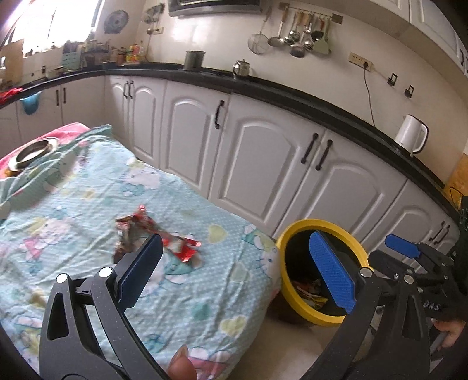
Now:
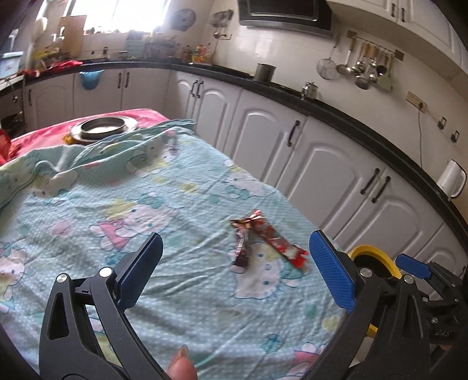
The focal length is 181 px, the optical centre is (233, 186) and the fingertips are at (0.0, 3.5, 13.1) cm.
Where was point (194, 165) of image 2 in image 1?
[98, 170]
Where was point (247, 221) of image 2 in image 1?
[128, 218]
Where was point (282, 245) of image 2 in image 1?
[165, 239]
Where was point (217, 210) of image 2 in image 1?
[109, 211]
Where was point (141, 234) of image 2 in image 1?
[50, 244]
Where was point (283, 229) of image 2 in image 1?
[174, 219]
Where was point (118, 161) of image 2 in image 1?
[37, 183]
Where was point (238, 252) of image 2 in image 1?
[115, 251]
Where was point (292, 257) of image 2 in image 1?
[176, 250]
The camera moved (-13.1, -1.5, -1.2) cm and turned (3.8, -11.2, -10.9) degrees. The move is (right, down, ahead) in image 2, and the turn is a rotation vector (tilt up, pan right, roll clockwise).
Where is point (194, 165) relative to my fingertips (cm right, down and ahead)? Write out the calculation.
Same point in image 1: (98, 170)
Lens distortion: too large to triangulate
Depth: about 36.1 cm
Right of the camera: about -8.0 cm
Down from the camera: about -4.2 cm
Offset = (right, down, depth) - fingertips = (-8.0, -4.2, 36.1) - (0.0, 3.5, 13.1) = (-8.0, -7.7, 23.0) cm
Between the fingers? no
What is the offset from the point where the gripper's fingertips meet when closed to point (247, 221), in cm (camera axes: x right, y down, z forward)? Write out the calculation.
Same point in image 1: (128, 218)
Lens distortion: too large to triangulate
Depth: about 26.1 cm
Right of the camera: about 2.0 cm
Down from the camera: about 5.2 cm
Offset = (right, down, depth) - fingertips = (2.0, 5.2, 26.1) - (0.0, 3.5, 13.1) = (2.0, 1.7, 13.0) cm
Between the fingers? no
